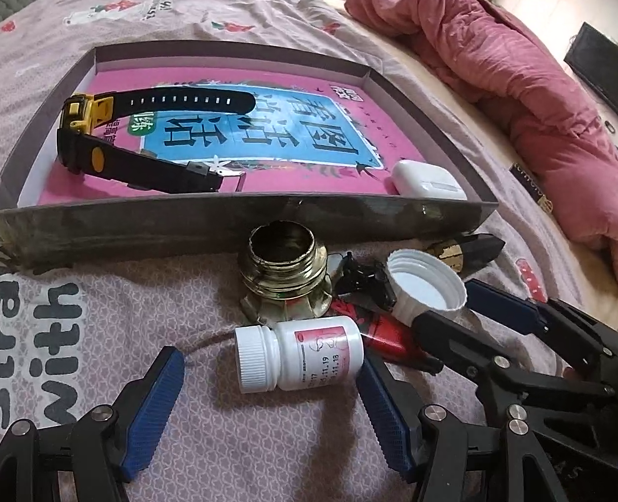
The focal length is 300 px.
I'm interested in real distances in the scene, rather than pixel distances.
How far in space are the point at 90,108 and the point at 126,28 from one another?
0.33 metres

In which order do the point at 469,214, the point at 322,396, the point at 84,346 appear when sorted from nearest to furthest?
the point at 84,346 < the point at 322,396 < the point at 469,214

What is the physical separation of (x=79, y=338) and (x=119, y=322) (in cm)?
1.9

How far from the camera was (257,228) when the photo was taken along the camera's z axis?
125 mm

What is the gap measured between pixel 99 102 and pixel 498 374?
9.55 inches

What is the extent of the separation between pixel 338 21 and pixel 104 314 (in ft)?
2.22

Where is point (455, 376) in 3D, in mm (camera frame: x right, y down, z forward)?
(82, 66, 142)

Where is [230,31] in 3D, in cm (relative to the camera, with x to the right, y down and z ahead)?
(-10.2, -32.4, 35.1)

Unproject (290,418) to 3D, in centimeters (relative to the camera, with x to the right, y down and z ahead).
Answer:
(-0.6, 6.6, 10.7)

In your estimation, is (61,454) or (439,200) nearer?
(61,454)

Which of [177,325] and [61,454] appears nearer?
[61,454]

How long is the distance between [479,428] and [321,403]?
0.07 metres

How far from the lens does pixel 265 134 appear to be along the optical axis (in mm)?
199

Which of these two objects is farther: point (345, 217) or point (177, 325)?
point (345, 217)

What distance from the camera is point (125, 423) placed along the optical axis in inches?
2.40

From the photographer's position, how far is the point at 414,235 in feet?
0.62

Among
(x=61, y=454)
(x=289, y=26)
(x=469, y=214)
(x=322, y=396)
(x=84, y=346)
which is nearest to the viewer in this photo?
(x=61, y=454)

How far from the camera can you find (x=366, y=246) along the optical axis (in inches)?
6.76

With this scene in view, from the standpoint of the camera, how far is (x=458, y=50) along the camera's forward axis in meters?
0.58

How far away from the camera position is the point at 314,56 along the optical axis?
0.28 metres

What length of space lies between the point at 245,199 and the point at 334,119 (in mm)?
168

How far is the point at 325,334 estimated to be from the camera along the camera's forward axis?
4.24 inches

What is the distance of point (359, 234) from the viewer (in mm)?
165
